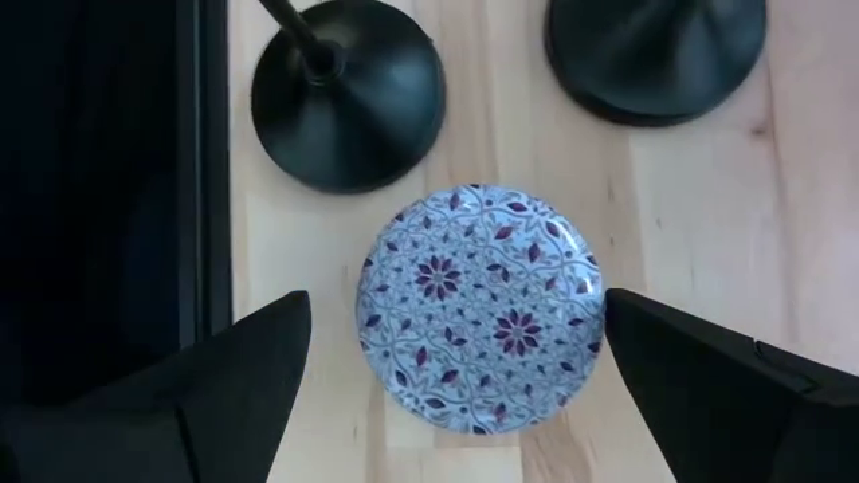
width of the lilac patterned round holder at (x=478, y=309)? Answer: 5.9cm.
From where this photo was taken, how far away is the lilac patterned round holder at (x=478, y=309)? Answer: 10.4cm.
